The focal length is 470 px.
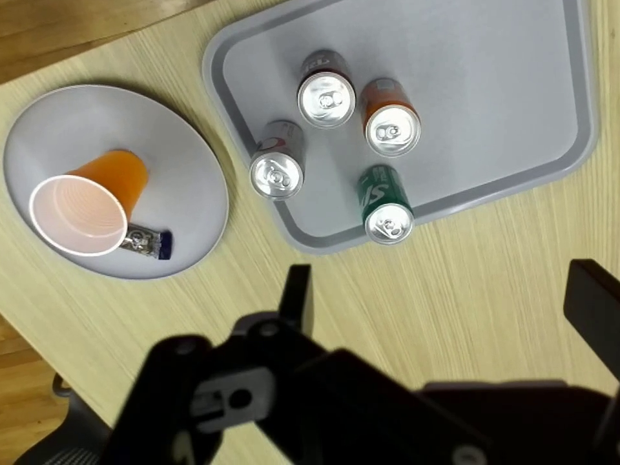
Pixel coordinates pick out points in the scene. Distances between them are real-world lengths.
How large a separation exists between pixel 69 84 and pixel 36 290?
31.3 centimetres

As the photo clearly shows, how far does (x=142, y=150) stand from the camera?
0.586 metres

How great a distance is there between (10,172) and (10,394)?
1.641m

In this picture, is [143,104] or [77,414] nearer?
[143,104]

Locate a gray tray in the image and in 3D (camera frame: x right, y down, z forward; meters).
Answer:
[482,77], at (0.198, -0.177, 0.524)

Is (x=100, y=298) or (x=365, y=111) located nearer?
(x=365, y=111)

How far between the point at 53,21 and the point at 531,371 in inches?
52.10

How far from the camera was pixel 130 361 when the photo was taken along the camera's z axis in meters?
0.773

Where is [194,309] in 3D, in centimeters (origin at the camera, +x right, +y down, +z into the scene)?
(-16.9, 11.3, 71.4)

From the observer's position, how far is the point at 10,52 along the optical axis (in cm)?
125.1

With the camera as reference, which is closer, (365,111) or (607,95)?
(365,111)

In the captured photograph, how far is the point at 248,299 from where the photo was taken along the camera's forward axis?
2.307 ft

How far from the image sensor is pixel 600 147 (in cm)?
56.3

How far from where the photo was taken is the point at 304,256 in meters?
0.661

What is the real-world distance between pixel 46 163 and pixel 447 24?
1.630 ft

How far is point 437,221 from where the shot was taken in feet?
2.057

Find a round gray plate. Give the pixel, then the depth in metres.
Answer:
[185,161], 0.591 metres

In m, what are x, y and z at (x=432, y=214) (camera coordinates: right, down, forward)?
(0.161, -0.023, 0.606)

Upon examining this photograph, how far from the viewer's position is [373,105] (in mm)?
462
